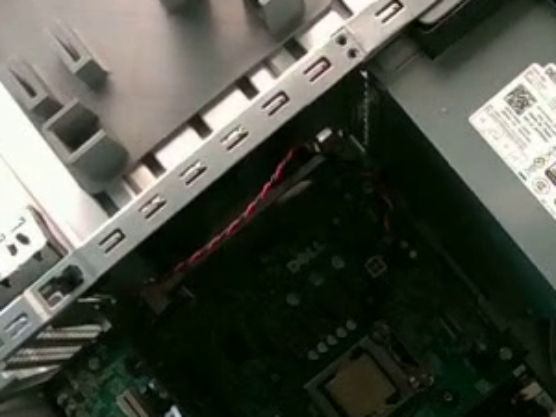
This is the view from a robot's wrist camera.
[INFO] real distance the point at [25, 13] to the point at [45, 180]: 112 mm
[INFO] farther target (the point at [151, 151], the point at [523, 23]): the point at [151, 151]
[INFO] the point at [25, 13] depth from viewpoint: 513 mm
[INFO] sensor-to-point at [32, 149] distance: 505 mm
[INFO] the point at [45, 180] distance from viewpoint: 500 mm
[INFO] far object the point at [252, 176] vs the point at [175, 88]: the point at [175, 88]
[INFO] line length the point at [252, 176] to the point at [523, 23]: 133 mm
